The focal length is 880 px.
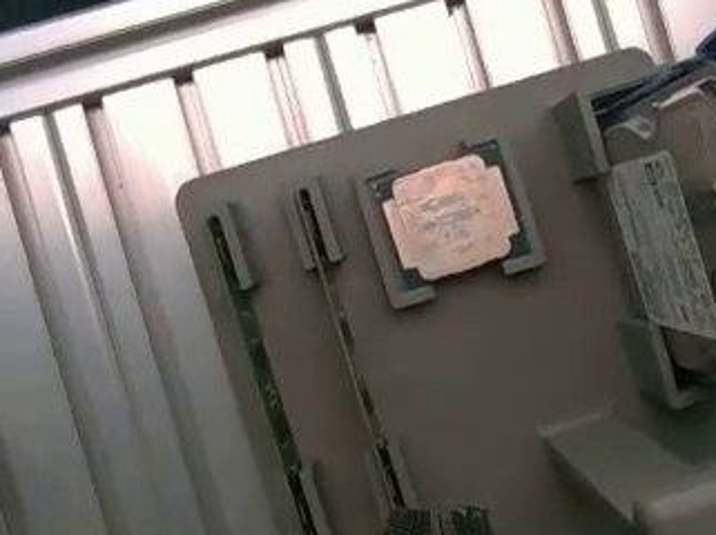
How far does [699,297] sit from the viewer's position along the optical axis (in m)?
0.280

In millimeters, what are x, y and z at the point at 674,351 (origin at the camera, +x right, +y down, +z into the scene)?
(117, 31, 321)

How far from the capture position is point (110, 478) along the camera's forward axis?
1.229 ft

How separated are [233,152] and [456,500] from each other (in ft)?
0.565

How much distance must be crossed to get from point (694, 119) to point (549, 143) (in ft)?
0.410

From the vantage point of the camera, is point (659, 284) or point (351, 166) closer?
point (659, 284)

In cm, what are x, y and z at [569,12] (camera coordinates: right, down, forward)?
(9.1, -10.9, 36.9)

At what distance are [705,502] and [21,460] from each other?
273mm

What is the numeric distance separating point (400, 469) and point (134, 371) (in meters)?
0.119

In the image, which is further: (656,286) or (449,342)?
(449,342)

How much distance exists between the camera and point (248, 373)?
14.51 inches

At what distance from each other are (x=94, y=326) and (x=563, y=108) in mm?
213

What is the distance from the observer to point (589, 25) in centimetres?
36.9

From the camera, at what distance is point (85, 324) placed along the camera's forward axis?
14.68 inches

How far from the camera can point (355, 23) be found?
1.222 ft

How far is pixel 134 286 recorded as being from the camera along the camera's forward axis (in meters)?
0.374

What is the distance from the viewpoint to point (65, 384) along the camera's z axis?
0.374 meters

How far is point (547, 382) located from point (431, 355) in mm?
50

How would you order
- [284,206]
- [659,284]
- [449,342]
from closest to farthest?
[659,284]
[284,206]
[449,342]

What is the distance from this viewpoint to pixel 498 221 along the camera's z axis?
351 millimetres

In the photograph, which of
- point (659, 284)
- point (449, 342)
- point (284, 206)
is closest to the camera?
point (659, 284)

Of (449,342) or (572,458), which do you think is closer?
(572,458)

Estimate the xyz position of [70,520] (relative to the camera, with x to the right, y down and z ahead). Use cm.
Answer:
(-12.0, 10.6, 37.3)
